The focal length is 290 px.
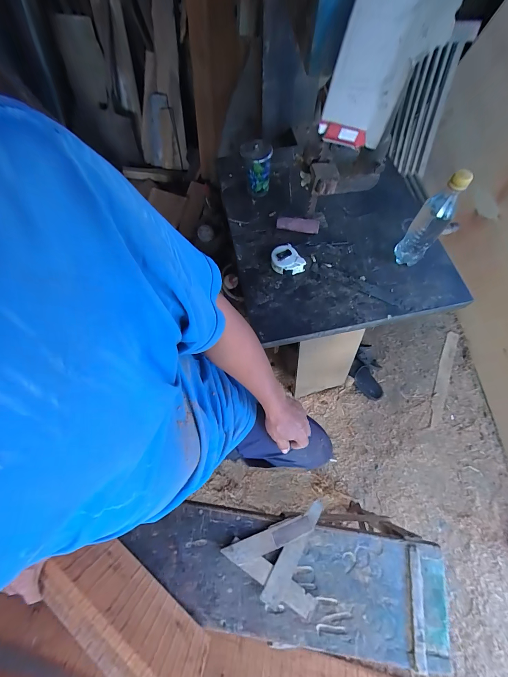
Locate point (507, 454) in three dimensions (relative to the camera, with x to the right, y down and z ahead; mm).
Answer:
(1177, 540, 1343)

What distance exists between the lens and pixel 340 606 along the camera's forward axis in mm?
736

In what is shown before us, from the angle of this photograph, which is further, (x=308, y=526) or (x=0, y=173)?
(x=308, y=526)

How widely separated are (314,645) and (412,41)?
1.16m

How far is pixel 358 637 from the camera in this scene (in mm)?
713

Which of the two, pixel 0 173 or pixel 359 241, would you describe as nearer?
pixel 0 173

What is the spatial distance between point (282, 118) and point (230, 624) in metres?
1.42

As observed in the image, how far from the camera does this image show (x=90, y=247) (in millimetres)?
151

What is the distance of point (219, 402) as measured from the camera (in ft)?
1.69

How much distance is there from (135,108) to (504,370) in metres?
2.97

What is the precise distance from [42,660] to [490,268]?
2.42 m

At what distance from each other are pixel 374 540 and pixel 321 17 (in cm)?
107.1

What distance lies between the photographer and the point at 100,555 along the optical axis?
26.27 inches

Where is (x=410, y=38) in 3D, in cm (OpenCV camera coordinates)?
(18.1, -34.6, 33.4)

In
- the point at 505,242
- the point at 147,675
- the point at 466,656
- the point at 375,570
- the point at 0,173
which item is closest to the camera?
the point at 0,173

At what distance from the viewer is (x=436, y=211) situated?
53.7cm

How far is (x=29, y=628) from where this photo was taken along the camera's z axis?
931mm

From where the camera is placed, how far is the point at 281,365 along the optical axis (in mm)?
1328

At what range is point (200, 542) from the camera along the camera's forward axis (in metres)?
0.79

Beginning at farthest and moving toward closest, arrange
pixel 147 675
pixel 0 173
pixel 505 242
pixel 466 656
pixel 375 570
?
pixel 505 242 → pixel 466 656 → pixel 375 570 → pixel 147 675 → pixel 0 173

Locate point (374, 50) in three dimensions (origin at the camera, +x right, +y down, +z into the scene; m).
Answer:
(0.143, -0.341, 0.342)

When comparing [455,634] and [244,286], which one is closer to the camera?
[244,286]

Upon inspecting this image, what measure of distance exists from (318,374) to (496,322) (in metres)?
0.94
